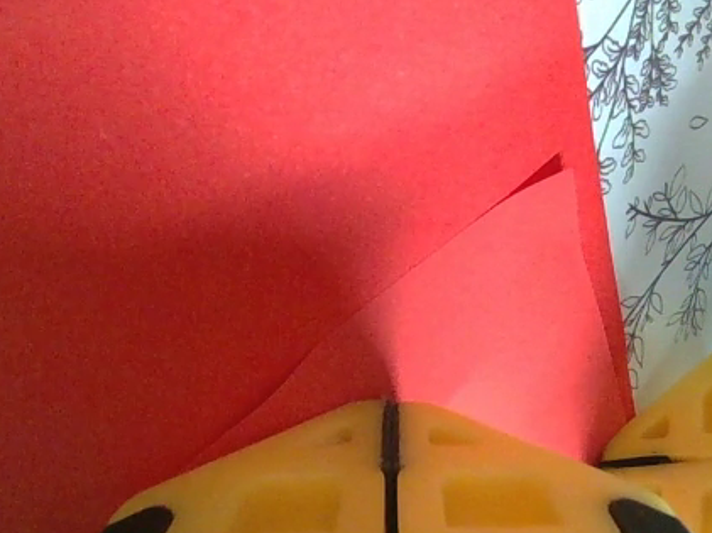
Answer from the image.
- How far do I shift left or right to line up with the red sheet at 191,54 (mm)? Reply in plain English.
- 20 mm to the left or so.
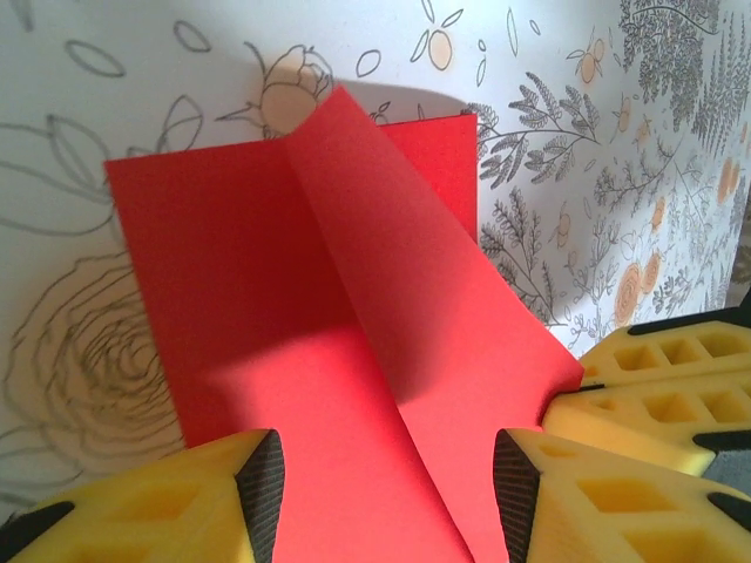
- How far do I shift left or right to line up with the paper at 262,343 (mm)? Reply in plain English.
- 26 mm to the left or so.
